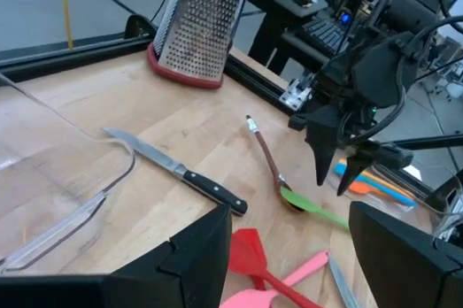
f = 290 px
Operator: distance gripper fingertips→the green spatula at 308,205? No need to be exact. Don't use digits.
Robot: Three hundred fifty-two millimetres
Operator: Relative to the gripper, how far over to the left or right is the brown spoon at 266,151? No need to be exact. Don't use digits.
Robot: Four millimetres to the left
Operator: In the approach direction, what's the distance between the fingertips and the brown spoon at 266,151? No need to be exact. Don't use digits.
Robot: Three hundred eighty-three millimetres
